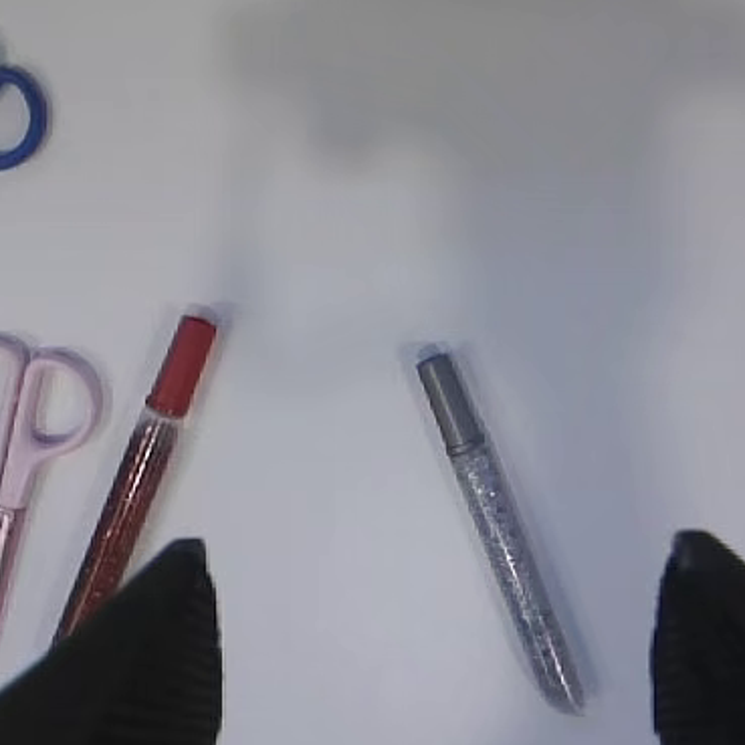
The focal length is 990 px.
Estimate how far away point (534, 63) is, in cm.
32.5
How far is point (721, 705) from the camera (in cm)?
9.7
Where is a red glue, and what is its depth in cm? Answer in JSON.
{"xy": [136, 495], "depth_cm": 33.1}
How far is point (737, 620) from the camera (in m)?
0.094
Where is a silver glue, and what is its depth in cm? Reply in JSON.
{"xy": [495, 523], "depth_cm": 32.8}
